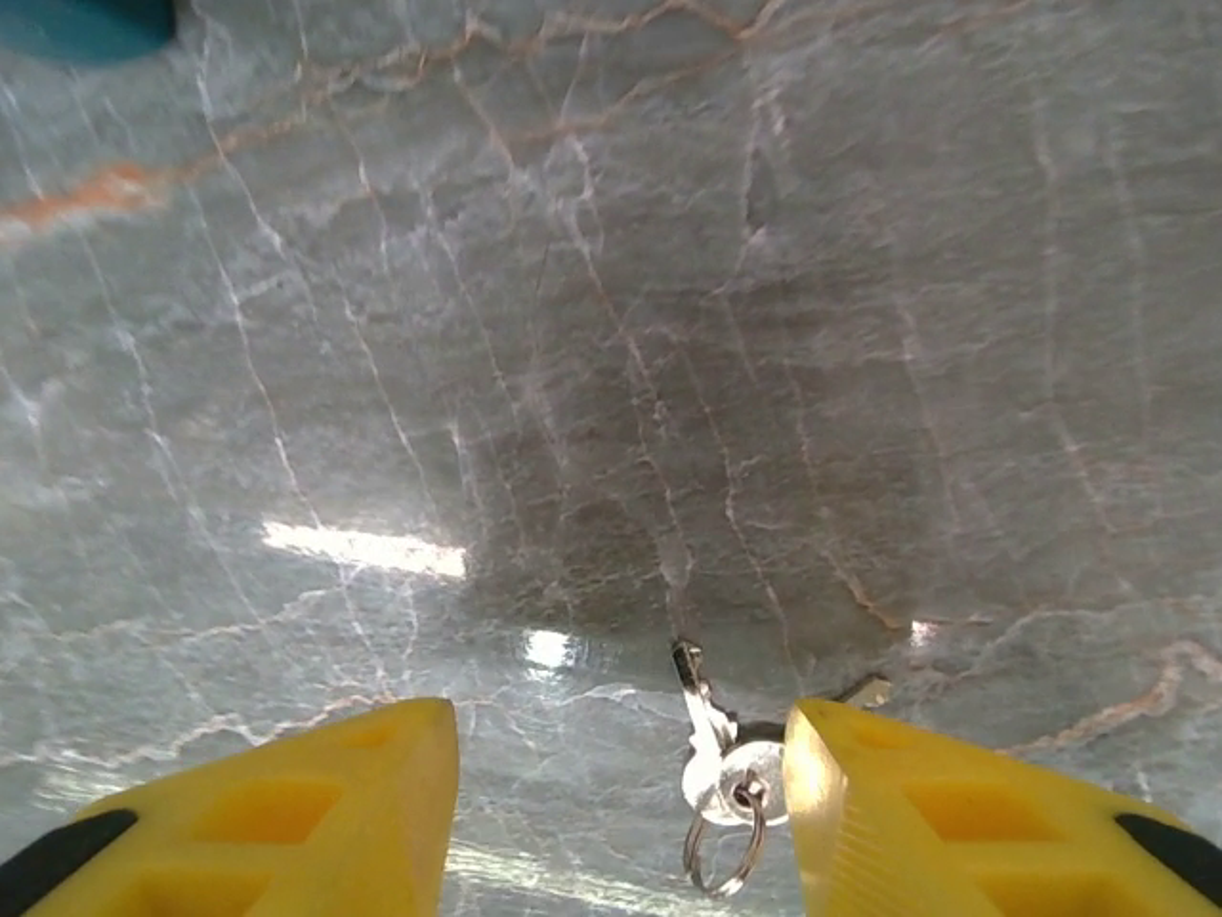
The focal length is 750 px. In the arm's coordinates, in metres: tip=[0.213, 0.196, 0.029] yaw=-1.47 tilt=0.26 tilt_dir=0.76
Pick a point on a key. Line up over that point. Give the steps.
Key: pixel (709, 736)
Going straight down, the gripper lands at: (640, 662)
Offset right in the image ≈ 0.010 m
Offset up in the image ≈ -0.012 m
Image right, in the arm's axes = (cos(yaw), sin(yaw)) = (cos(-1.47), sin(-1.47)) = (0.101, -0.995)
Image up, in the arm's axes = (-sin(yaw), cos(yaw)) = (0.995, 0.101)
Move = offset right · image right + offset up · image up = 0.010 · (0.101, -0.995) + (-0.012) · (0.995, 0.101) = (-0.011, -0.011) m
Goal = tip + move = (0.213, 0.196) + (-0.011, -0.011) = (0.202, 0.185) m
Length of the move = √((-0.011)² + (-0.011)²) = 0.016 m
Lined up already (within 0.02 m)? 0.016 < 0.02, so yes
